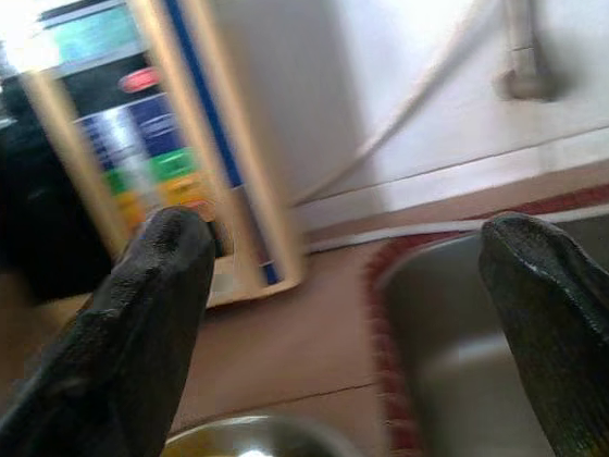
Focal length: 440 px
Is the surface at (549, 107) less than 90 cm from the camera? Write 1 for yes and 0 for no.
1

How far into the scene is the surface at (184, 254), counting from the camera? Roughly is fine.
roughly 8 cm

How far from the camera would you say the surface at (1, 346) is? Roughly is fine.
roughly 32 cm

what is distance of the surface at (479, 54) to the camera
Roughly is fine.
roughly 45 cm

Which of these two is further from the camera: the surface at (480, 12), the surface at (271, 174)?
the surface at (480, 12)

